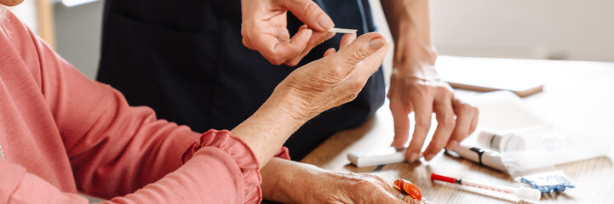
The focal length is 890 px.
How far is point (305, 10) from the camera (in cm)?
109.7
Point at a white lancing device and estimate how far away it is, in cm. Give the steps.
Pixel: (377, 156)
Endpoints: (348, 159), (404, 154)
Span in pixels = √((404 - 348)² + (159 - 154)²) = 56 px
Physical span ≈ 7.5 cm
Distance from the camera = focal length · physical span / span in pixels = 890 · 7.5 / 56 = 119.2 cm
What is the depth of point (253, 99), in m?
1.296
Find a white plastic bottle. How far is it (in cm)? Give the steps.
Pixel: (501, 140)
Endpoints: (478, 137), (525, 144)
Span in pixels = √((525 - 478)² + (144 - 137)²) = 48 px
Physical span ≈ 6.5 cm
Distance from the camera = focal length · physical span / span in pixels = 890 · 6.5 / 48 = 120.5 cm
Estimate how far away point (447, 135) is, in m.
1.203
